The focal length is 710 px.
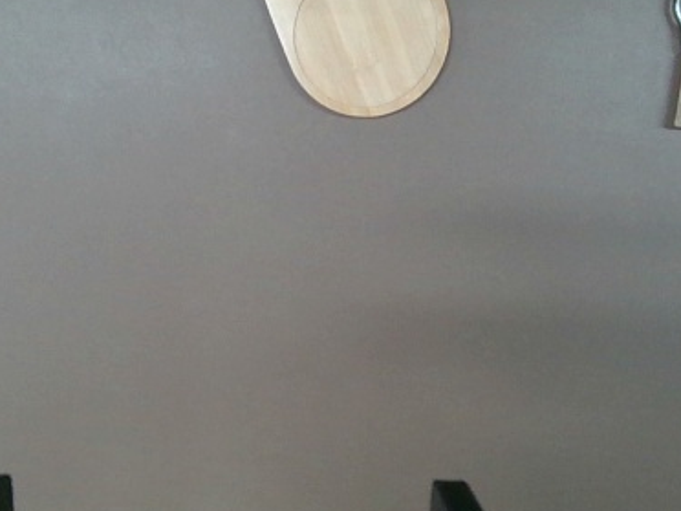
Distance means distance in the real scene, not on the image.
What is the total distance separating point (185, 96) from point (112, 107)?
65 millimetres

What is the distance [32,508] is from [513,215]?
1.762 feet

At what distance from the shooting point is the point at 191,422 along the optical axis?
2.171 ft

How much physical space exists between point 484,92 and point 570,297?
7.79 inches

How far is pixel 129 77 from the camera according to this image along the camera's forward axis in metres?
0.60

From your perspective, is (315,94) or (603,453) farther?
(603,453)

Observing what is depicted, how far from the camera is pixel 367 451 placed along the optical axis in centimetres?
67.5

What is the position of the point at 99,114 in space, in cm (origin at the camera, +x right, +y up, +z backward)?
(-21.1, 12.4, -60.3)

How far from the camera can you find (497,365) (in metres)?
0.66

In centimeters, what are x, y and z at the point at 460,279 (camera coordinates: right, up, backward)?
(10.5, -2.1, -64.7)

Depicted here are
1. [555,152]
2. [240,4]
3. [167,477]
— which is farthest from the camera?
[167,477]

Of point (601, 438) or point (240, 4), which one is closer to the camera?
point (240, 4)

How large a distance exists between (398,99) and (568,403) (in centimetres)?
31.9

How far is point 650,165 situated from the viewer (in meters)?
0.64

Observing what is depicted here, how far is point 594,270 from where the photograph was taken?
651 mm

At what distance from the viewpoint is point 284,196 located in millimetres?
625

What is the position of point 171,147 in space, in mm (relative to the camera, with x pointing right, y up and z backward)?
(-149, 95, -612)

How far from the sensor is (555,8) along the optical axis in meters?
0.61

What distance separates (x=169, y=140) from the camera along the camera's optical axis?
0.61 metres

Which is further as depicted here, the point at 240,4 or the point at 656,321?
the point at 656,321

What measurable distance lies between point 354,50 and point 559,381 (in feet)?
1.15

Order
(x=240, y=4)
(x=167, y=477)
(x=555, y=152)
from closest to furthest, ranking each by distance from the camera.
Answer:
(x=240, y=4) < (x=555, y=152) < (x=167, y=477)

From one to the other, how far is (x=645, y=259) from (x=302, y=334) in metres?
0.31
